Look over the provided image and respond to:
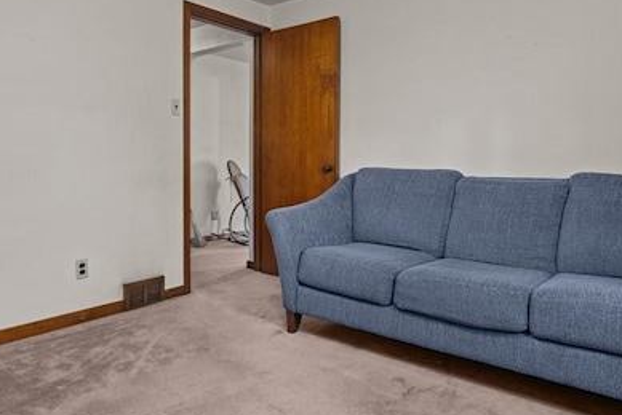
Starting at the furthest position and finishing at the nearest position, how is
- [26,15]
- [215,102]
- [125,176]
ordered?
[215,102] → [125,176] → [26,15]

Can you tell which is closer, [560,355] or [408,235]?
[560,355]

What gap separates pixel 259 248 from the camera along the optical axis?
426 cm

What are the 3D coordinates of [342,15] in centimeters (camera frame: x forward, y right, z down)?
(364, 25, -150)

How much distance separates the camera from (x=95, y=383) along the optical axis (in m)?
2.15

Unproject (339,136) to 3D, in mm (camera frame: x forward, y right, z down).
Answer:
(3719, 222, -561)

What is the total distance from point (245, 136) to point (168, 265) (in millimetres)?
3202

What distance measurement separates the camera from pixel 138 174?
3.21 m

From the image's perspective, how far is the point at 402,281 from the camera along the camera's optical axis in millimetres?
2319

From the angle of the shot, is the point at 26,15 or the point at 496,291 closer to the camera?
the point at 496,291

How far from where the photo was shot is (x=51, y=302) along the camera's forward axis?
2835 millimetres

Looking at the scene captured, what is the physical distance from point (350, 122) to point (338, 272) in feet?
4.92

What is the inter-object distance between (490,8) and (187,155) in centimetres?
227

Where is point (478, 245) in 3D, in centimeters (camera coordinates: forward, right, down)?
(261, 89, 19)

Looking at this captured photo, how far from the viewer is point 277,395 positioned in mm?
2059

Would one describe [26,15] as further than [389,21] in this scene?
No

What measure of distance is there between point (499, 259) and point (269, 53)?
8.39ft

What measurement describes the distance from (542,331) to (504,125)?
1417 mm

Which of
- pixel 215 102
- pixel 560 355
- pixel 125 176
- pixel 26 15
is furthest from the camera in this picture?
pixel 215 102

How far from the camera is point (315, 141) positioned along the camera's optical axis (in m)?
3.77

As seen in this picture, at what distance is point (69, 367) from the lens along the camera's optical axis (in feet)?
7.60

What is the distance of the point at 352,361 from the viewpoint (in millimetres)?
2418

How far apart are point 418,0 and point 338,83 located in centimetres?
82
